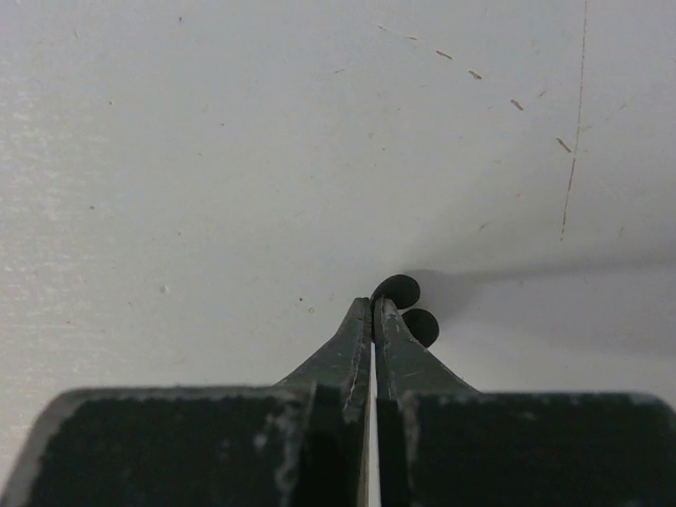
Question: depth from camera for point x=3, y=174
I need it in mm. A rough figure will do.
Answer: 164mm

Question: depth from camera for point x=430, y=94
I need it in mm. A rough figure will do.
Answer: 136mm

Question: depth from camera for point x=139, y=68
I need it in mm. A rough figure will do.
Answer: 146mm

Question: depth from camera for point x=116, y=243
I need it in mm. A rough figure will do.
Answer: 167mm

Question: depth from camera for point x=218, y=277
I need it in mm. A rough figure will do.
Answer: 166mm

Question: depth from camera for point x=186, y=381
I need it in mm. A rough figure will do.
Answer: 183mm

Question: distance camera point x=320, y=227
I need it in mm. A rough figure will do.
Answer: 154mm

